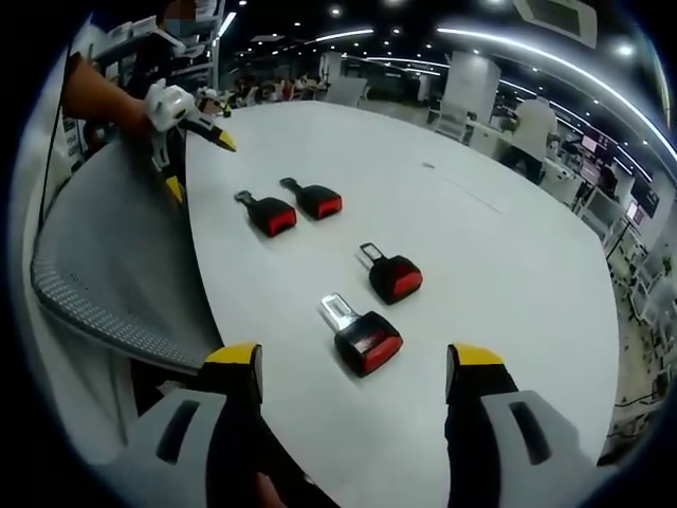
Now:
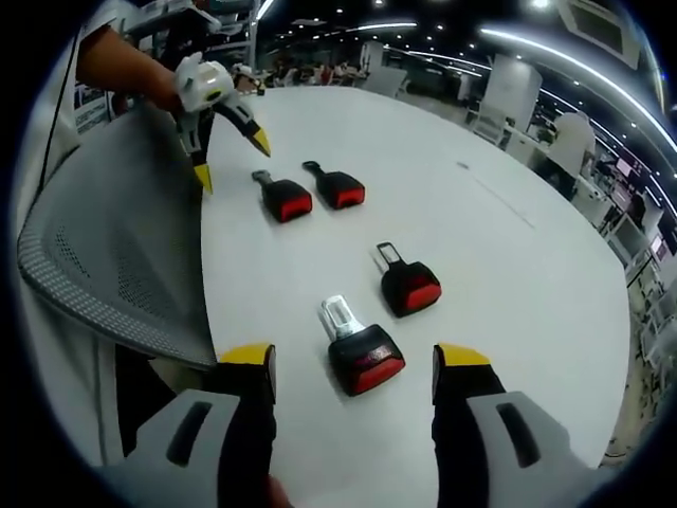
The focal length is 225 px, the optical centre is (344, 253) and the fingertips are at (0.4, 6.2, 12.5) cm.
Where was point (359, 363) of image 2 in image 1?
[364, 345]
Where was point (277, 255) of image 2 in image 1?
[271, 266]
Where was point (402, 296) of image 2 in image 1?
[389, 287]
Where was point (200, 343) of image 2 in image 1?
[208, 350]
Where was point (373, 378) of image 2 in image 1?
[379, 356]
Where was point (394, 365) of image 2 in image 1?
[394, 343]
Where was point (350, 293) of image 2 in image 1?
[343, 290]
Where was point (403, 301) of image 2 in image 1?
[390, 290]
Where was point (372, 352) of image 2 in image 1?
[374, 335]
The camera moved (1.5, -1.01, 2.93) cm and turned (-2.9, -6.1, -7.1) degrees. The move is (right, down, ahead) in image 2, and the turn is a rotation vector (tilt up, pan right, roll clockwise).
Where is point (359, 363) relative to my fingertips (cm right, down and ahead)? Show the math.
Same point in image 1: (364, 345)
Lens distortion: too large to triangulate
Estimated depth ≈ 15.2 cm
Right of the camera ≈ 1.1 cm
Down from the camera ≈ 8.1 cm
From the fingertips = (right, down, depth) - fingertips = (1.1, 8.1, 15.2) - (0.4, 6.2, 12.5) = (0.7, 1.9, 2.7) cm
Between the fingers? no
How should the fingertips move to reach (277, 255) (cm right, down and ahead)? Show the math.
Same point in image 1: (271, 266)
Lens distortion: small
Without the rotation = (271, 266) rotated by (2.9, 6.1, 7.1) degrees = (296, 247)
Parallax in x = 296 - 277 = 19 px
Pixels from centre = 296 - 344 = -48 px
Depth = (focal length · move right - pixels from centre · move ahead) / parallax = (225 · 1.5 - (-48) · 2.93) / 19 = (337.5 - (-140.64)) / 19 = 478.14 / 19 = 25.2 cm
Right of the camera ≈ -7.8 cm
Down from the camera ≈ 0.3 cm
From the fingertips = (right, down, depth) - fingertips = (-7.8, 0.3, 25.2) - (0.4, 6.2, 12.5) = (-8.2, -5.9, 12.7) cm
Between the fingers? no
